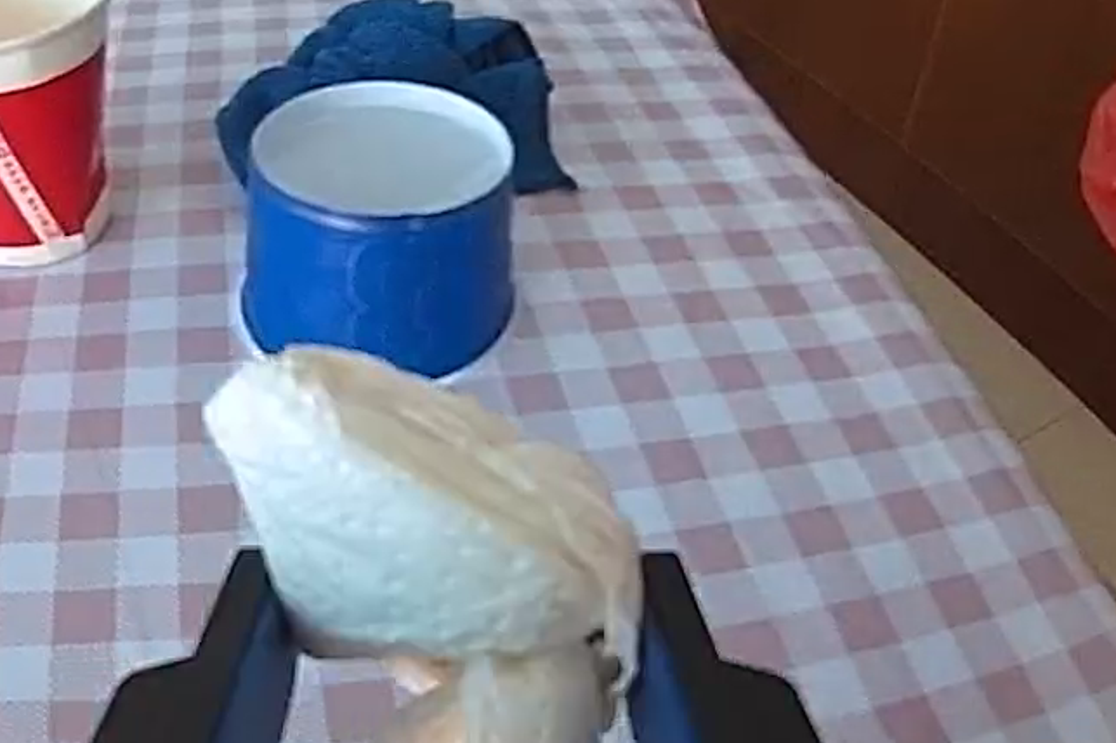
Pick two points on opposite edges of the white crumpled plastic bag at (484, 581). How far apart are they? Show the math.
True size ≈ 3.2 cm
Endpoints: (353, 657), (615, 506)
Apparent size = √((615 − 353)² + (657 − 506)²) = 302 px
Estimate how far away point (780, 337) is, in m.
0.308
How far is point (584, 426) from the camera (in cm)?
27.5
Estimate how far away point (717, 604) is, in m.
0.233
